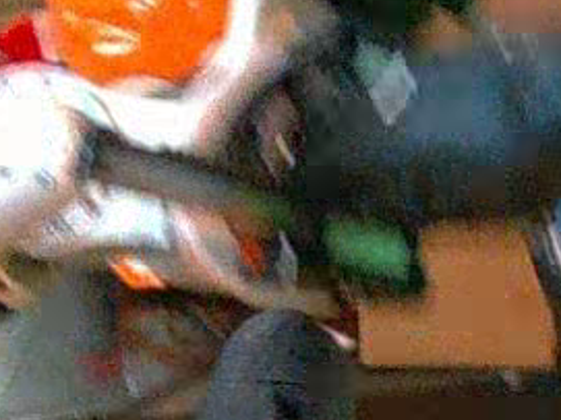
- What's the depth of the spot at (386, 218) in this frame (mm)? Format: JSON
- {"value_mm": 194}
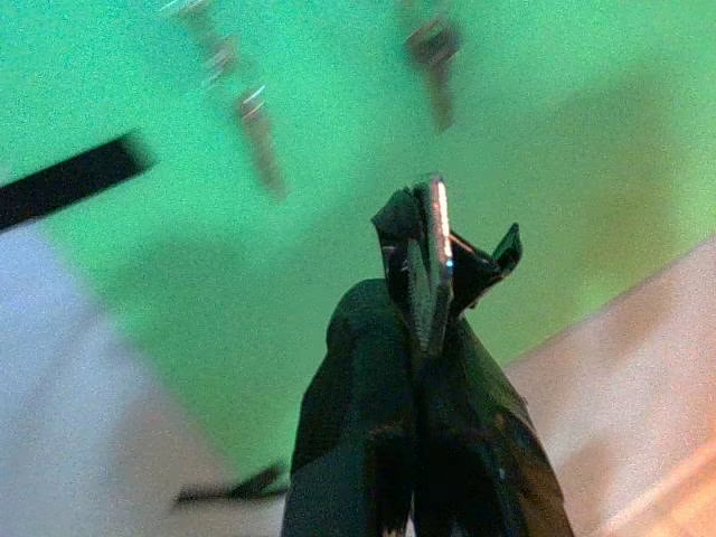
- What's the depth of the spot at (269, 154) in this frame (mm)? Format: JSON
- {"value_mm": 228}
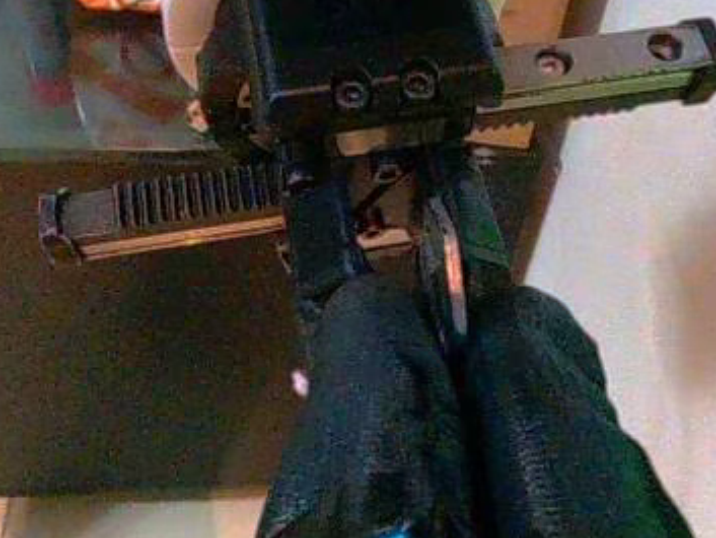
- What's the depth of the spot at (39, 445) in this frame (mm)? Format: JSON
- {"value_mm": 895}
